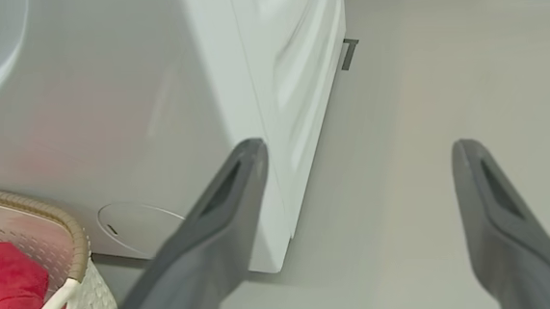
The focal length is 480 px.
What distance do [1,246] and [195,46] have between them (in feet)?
0.984

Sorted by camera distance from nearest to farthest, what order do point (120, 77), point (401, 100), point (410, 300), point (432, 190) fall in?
1. point (120, 77)
2. point (410, 300)
3. point (432, 190)
4. point (401, 100)

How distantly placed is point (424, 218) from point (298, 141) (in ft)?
0.571

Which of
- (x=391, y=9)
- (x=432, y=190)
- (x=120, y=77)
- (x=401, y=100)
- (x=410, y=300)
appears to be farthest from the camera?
(x=391, y=9)

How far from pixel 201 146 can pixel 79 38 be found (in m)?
0.106

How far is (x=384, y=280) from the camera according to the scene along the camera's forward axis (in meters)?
0.492

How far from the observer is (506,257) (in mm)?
79

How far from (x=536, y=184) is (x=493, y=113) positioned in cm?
13.4

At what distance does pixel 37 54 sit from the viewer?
318mm

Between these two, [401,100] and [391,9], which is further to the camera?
[391,9]

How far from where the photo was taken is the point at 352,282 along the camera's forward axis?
1.633ft

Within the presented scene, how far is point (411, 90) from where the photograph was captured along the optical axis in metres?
0.689

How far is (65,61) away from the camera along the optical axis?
1.039ft

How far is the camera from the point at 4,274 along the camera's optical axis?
42.9 centimetres

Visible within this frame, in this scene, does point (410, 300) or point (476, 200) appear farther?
point (410, 300)

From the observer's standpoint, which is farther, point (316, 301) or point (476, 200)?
point (316, 301)

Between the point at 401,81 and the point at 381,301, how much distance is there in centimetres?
36.3

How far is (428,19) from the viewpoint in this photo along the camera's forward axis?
0.806 m

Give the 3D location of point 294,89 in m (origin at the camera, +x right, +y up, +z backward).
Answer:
(0.021, 0.070, -0.494)

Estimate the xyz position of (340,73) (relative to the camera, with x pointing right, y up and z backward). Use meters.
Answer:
(0.104, 0.130, -0.738)

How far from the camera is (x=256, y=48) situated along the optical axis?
37.4 cm

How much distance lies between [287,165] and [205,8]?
0.742ft

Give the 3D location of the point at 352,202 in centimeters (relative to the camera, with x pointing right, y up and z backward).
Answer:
(9.4, -5.8, -56.8)
